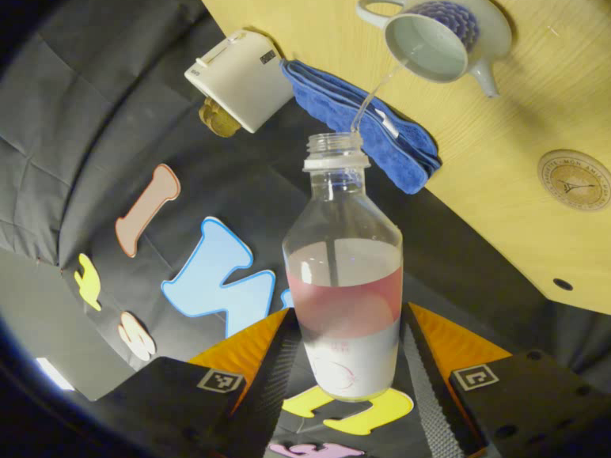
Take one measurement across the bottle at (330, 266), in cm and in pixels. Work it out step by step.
Actual size ≈ 5.4 cm
Edge pixels: (285, 268), (402, 265)
Size in the image = sqrt((402 - 285)^2 + (268 - 265)^2) = 117 px
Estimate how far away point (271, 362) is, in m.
0.08
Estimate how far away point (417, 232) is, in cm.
48.0
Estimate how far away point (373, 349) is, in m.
0.11
